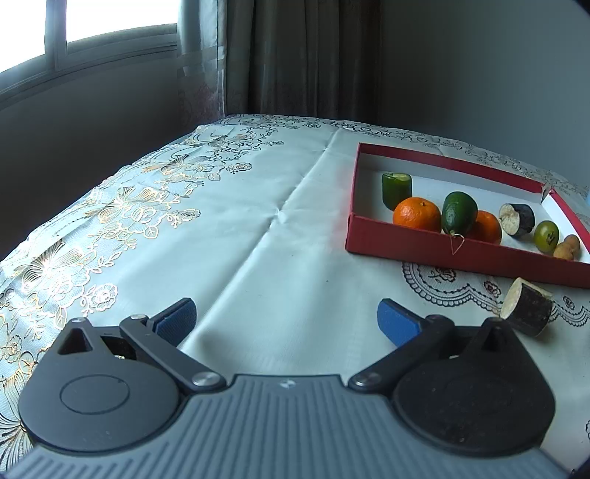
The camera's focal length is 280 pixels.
The spot at pixel x=415, y=136 is it farther from camera than the floral tablecloth at x=166, y=206? Answer yes or no.
yes
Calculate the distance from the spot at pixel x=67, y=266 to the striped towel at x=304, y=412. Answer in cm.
I'd need a view that shows the striped towel, and this one doesn't.
From the camera's point of view, is the spot at pixel x=141, y=301 or the spot at pixel x=333, y=450 farther away?
the spot at pixel x=141, y=301
Let me know whether the spot at pixel x=110, y=44 is farther from the camera than 120cm. Answer yes or no.
no
the depth at the tray at x=442, y=248? Answer in cm.
approx. 18.3cm
